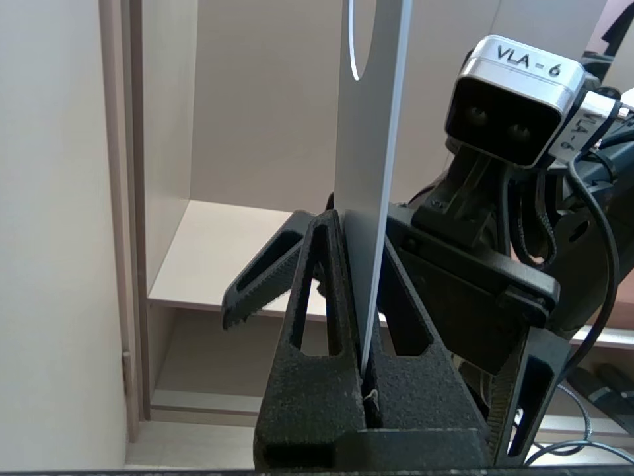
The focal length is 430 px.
[INFO] front-most of the spot at pixel (217, 370), the spot at pixel (430, 27): spot at pixel (430, 27)
[INFO] camera range to the spot at pixel (214, 264) (m): 1.09
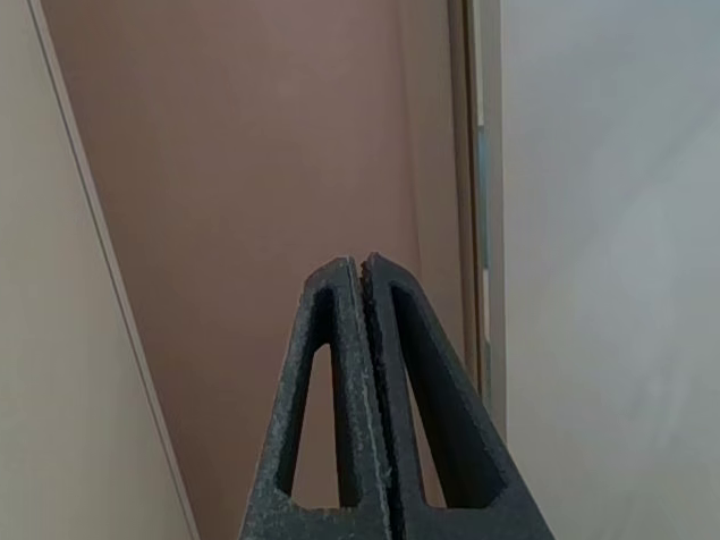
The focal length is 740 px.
[INFO] front-most of the spot at pixel (264, 295), the spot at pixel (84, 352): spot at pixel (84, 352)
[INFO] camera range to the spot at pixel (705, 86) (m): 0.54
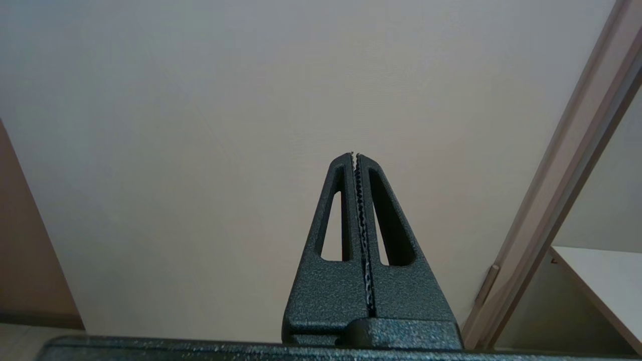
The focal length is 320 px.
[INFO] front-most of the spot at pixel (23, 144), the spot at pixel (1, 211): spot at pixel (23, 144)
[INFO] camera range to the spot at pixel (128, 233) (m): 0.63
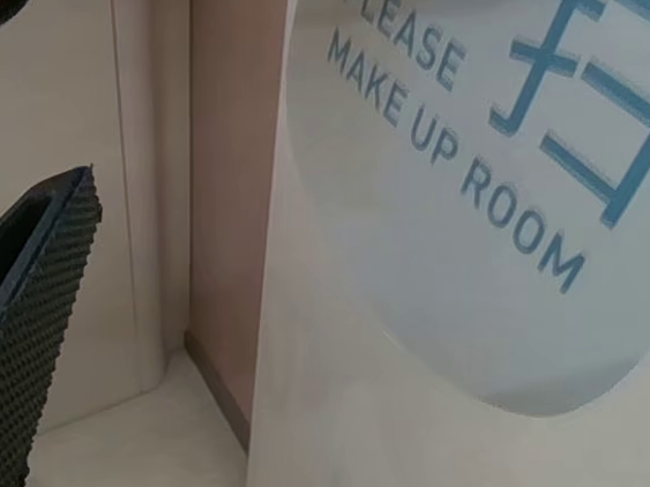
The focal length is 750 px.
[INFO] front-most of the spot at pixel (630, 421), the spot at pixel (9, 181): spot at pixel (630, 421)
[INFO] camera range to the spot at pixel (46, 158) (m): 0.83
